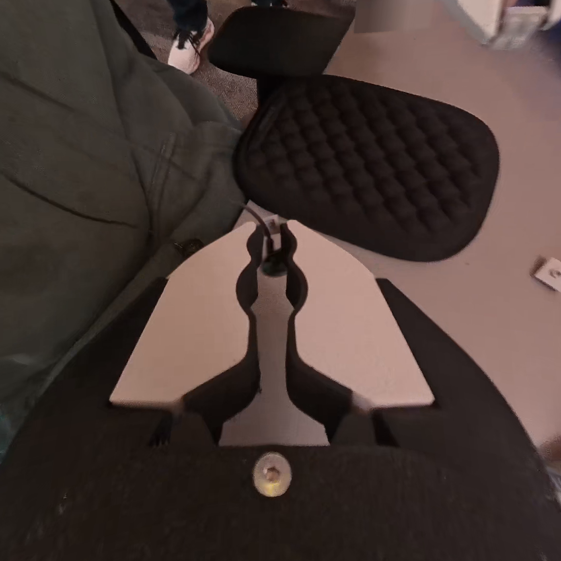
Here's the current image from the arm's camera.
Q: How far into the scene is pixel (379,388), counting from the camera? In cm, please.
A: 6.9 cm.
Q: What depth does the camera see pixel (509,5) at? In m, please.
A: 0.143 m.
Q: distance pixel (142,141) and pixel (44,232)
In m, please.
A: 0.088 m.
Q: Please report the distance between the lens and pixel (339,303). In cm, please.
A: 8.8 cm.
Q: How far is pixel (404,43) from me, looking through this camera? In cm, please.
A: 26.8 cm.
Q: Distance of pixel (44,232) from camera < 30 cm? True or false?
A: True.
